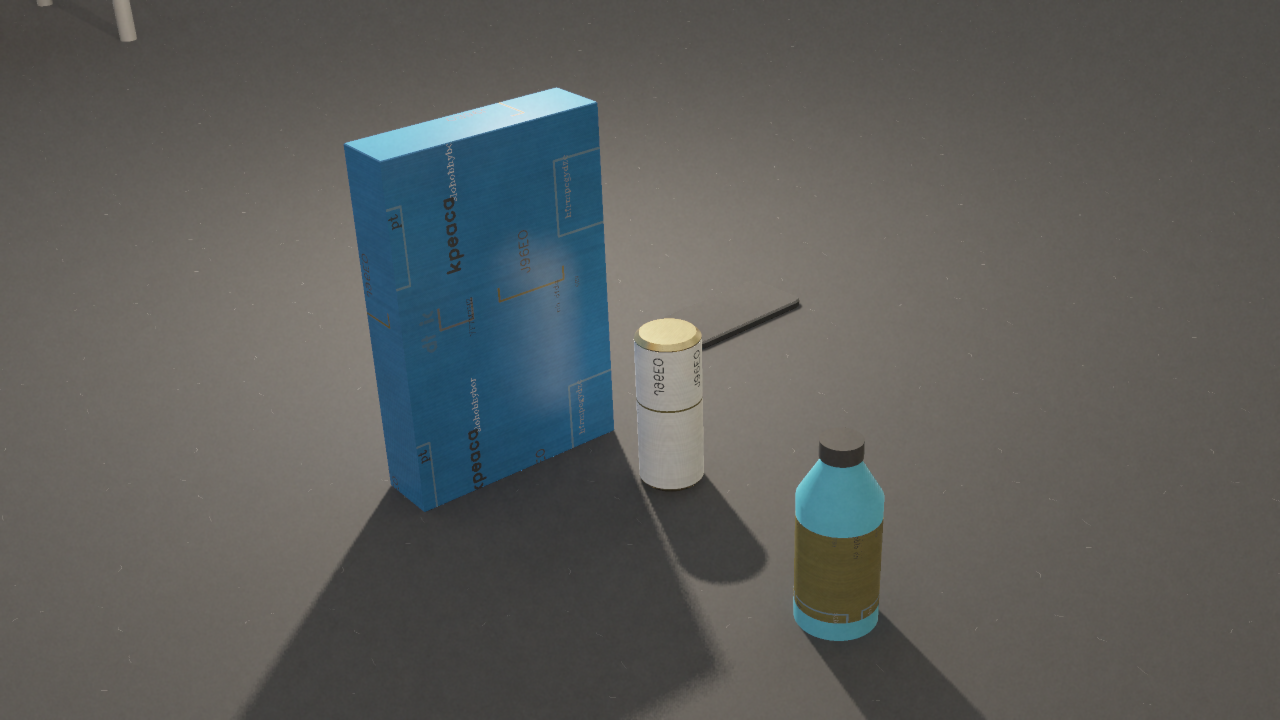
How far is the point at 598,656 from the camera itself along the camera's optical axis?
38.36 inches

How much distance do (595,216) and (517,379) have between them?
14.6 cm

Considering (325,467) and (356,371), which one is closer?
(325,467)

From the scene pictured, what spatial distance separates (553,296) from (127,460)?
405 millimetres

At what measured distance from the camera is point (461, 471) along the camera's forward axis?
1.147 metres

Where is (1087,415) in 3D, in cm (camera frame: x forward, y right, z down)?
(123.6, 38.8, 4.8)

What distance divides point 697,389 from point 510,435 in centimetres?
16.4

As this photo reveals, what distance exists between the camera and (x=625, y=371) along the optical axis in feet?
4.386

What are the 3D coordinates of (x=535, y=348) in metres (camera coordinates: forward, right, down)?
(1.151, -0.084, -0.009)

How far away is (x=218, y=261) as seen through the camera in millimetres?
1602

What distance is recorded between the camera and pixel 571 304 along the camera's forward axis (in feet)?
3.802

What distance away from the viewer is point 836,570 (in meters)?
0.952

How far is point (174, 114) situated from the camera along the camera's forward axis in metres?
2.091

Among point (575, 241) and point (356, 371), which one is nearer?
point (575, 241)

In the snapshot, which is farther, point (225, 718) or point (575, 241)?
point (575, 241)

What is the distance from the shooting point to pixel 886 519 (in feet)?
3.632

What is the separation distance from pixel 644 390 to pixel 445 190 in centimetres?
22.0
